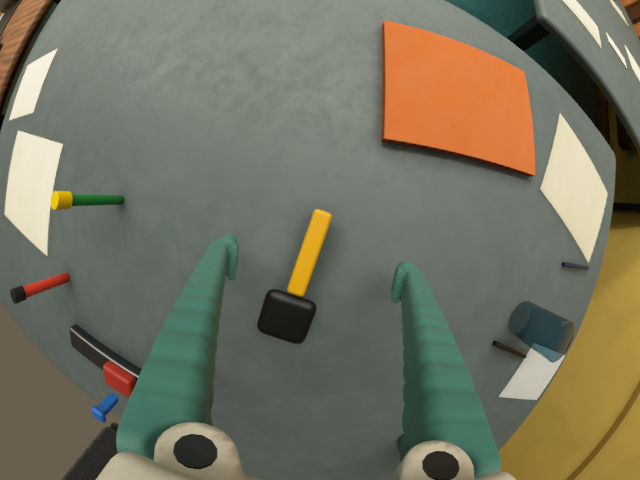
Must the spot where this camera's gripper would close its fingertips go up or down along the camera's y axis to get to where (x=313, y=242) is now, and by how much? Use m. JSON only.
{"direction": "up", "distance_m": 0.030}

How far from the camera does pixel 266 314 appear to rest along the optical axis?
13.58 inches

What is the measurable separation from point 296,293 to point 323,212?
0.359 ft

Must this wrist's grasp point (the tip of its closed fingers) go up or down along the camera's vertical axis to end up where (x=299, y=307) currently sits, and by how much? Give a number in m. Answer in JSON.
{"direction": "down", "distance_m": 0.062}

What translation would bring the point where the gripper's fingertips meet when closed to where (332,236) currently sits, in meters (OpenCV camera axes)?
(0.022, -0.038, 0.041)

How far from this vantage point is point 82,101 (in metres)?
0.294

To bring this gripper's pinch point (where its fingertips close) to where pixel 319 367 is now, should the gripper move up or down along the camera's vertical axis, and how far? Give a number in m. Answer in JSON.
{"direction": "down", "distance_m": 0.173}

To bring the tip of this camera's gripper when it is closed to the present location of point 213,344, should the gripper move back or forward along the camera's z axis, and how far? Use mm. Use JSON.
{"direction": "back", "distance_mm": 203}

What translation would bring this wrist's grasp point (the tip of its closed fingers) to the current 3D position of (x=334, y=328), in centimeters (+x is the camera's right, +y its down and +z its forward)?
(2.6, 10.0, 5.8)

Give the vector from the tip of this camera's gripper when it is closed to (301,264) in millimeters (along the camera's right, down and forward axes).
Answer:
(-19, -3, 11)

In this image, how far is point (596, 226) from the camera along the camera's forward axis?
35.1 cm

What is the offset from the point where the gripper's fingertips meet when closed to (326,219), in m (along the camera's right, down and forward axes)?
(0.013, -0.059, 0.005)

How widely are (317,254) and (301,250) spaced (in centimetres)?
2.1

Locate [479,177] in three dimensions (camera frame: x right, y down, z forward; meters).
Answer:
(0.255, -0.100, 0.335)

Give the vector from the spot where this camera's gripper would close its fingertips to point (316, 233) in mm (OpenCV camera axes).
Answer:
(0, -41, 7)

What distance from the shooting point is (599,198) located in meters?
0.342

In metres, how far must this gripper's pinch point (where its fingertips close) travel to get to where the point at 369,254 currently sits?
0.088

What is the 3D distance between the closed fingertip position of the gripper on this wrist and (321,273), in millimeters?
49

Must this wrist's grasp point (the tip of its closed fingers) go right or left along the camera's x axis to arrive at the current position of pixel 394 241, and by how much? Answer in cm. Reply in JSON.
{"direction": "right", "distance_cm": 11.1}

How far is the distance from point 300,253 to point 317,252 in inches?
0.84
